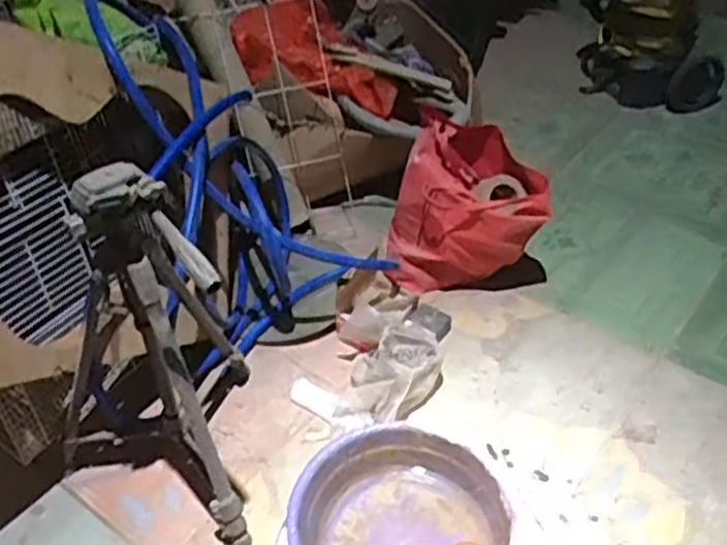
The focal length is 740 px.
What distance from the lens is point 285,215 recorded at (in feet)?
4.84

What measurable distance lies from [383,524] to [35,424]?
633 millimetres

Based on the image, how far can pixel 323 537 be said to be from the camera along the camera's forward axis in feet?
2.22

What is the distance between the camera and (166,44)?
4.275 feet

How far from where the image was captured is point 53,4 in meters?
1.30

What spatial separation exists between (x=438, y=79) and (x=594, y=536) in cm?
100.0

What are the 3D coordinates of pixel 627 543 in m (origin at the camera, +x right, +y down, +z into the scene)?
(0.369, 0.379, 1.033)

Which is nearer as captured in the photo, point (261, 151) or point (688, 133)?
point (261, 151)

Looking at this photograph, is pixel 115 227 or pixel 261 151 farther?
pixel 261 151

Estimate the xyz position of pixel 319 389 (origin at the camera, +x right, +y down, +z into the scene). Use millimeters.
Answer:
(-73, 194, 1225)

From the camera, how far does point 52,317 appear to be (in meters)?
1.07

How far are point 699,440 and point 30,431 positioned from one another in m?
1.01

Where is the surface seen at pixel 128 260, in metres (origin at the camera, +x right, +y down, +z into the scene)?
(-0.273, -0.014, 0.859)

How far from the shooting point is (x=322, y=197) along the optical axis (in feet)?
4.96

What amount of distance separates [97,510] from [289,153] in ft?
2.42

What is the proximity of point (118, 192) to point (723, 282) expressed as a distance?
1143mm

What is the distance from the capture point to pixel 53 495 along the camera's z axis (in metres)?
1.09

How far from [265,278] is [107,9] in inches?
21.77

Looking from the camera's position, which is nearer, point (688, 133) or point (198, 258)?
point (198, 258)

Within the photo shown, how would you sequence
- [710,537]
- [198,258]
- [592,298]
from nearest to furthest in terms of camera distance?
[198,258] < [710,537] < [592,298]

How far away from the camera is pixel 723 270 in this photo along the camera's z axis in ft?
4.69

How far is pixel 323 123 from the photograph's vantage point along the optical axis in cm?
147.5

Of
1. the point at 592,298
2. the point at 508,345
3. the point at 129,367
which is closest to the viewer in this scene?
the point at 129,367
